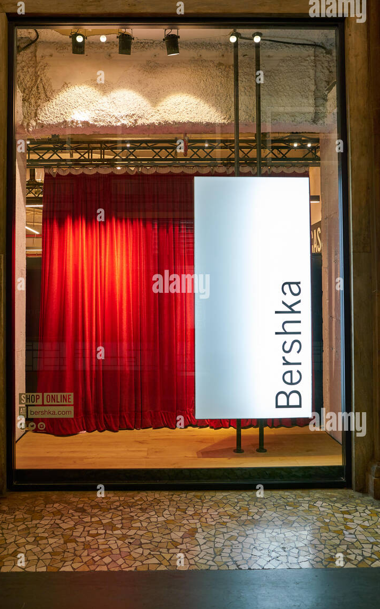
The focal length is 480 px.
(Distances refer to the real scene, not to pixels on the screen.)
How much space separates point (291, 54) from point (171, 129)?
97 cm

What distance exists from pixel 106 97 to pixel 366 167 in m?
1.83

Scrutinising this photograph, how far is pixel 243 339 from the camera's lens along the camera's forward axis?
10.8 ft

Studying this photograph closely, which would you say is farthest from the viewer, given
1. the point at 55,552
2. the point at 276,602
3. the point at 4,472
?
the point at 4,472

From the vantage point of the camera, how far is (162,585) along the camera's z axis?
2103mm

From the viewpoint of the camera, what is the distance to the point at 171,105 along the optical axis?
135 inches

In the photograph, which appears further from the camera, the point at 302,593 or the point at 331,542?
the point at 331,542

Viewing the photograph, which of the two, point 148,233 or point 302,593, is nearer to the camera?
point 302,593

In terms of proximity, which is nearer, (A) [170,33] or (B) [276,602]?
(B) [276,602]

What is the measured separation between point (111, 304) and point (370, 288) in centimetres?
179

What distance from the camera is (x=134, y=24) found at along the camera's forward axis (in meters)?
3.29

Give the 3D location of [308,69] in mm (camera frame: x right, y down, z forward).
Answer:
(822, -1629, 3397)

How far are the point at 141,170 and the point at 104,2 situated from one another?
42.3 inches

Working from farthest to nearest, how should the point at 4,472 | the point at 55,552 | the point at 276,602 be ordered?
the point at 4,472 > the point at 55,552 > the point at 276,602

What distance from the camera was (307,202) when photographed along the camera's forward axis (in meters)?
3.35

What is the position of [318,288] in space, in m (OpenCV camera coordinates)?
(0.88, -0.11, 3.35)

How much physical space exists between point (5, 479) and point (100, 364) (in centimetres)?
96

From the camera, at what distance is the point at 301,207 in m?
3.35

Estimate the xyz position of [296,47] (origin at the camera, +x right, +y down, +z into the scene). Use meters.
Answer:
(0.74, -1.78, 3.39)

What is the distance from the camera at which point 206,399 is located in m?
3.31

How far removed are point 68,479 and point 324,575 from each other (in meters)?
1.78

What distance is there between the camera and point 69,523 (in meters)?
2.69

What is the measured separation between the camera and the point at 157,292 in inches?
137
